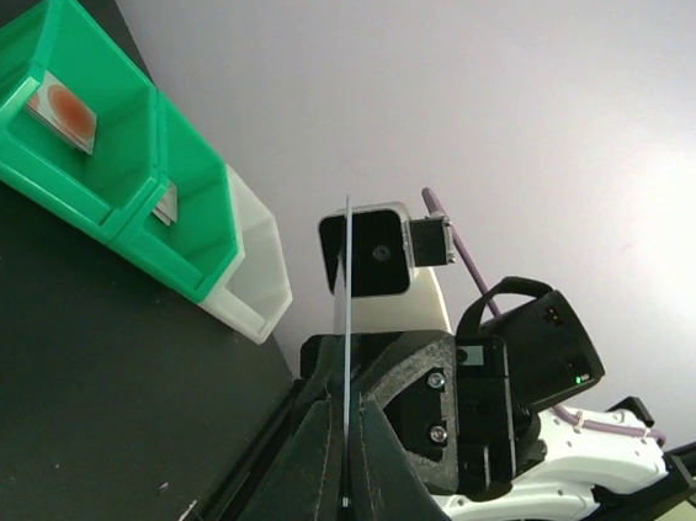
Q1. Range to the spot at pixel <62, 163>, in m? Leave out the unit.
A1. 0.412

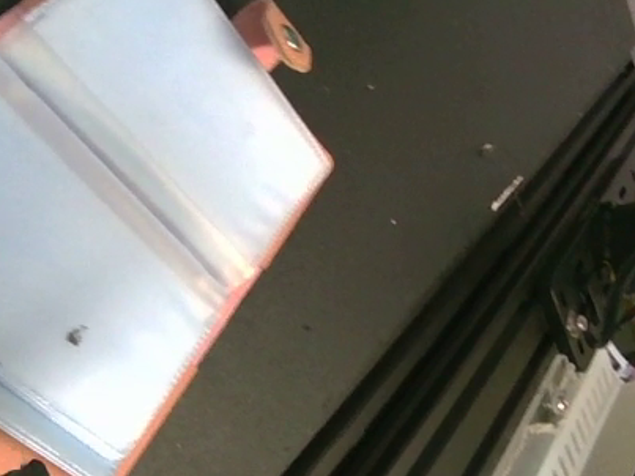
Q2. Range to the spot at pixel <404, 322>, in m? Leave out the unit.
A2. 0.271

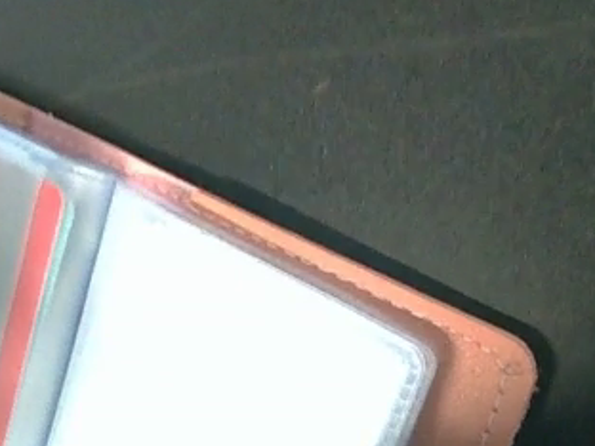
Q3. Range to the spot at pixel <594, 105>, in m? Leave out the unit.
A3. 0.088

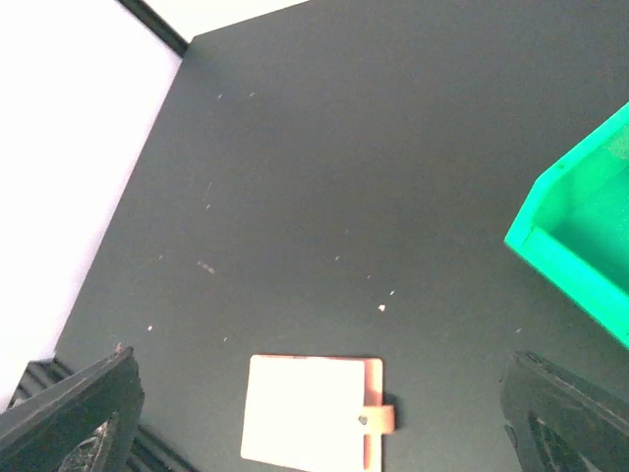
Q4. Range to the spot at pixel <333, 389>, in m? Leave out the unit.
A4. 0.371

